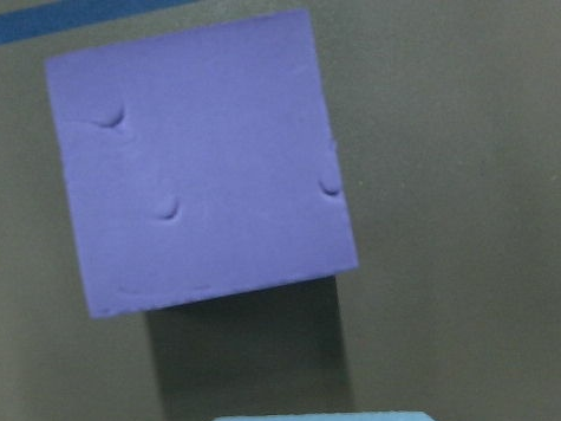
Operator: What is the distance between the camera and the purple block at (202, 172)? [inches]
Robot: 4.8
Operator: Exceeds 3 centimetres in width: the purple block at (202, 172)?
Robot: yes
